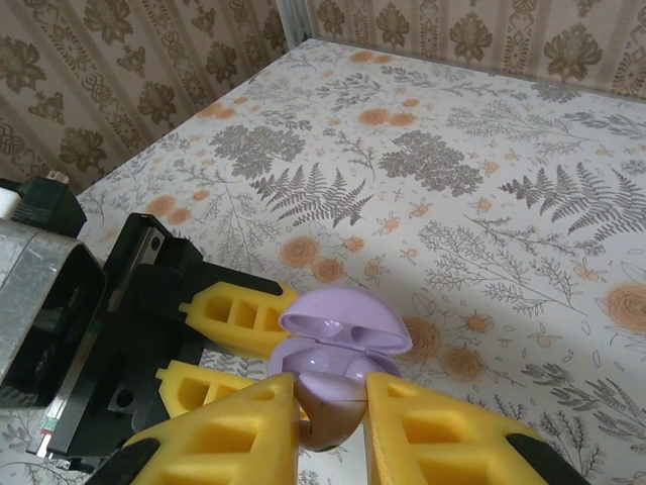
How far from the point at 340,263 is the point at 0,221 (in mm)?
306

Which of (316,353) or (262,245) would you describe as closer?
(316,353)

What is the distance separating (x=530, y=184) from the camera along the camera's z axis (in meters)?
0.403

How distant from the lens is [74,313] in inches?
5.16

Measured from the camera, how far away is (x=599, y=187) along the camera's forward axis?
0.382 m

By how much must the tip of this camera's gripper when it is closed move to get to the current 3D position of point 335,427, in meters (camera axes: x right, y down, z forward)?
(0.001, 0.006, -0.005)

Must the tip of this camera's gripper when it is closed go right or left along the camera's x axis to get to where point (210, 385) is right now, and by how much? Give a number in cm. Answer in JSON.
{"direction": "left", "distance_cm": 4.2}

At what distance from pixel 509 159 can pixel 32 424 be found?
1.741ft

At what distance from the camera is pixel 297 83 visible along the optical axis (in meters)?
0.642

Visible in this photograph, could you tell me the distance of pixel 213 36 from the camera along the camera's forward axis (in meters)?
0.686

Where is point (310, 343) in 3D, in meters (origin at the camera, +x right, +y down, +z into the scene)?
(-0.006, 0.036, 0.143)

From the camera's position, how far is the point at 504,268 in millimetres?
346

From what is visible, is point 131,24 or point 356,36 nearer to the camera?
point 131,24

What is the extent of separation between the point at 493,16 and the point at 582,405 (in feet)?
1.652

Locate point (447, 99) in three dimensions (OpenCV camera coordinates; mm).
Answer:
(163, -191, 527)

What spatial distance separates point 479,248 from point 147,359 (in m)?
0.308

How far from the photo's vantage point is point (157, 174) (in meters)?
0.553

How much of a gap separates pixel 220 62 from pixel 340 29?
0.766 feet

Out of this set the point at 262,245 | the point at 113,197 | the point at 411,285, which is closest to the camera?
the point at 411,285

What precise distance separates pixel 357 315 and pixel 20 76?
24.41 inches

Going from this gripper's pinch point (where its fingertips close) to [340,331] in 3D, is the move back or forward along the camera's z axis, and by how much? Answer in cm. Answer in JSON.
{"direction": "forward", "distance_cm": 4.6}

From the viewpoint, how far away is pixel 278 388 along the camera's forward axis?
0.082 metres

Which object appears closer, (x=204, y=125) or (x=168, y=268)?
(x=168, y=268)

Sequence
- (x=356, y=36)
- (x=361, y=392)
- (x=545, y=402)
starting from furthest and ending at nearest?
(x=356, y=36), (x=545, y=402), (x=361, y=392)

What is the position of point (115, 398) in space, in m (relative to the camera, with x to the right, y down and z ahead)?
(-0.073, 0.054, 0.136)

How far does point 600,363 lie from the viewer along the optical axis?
0.923 feet

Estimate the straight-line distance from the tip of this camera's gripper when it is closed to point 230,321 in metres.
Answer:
0.069
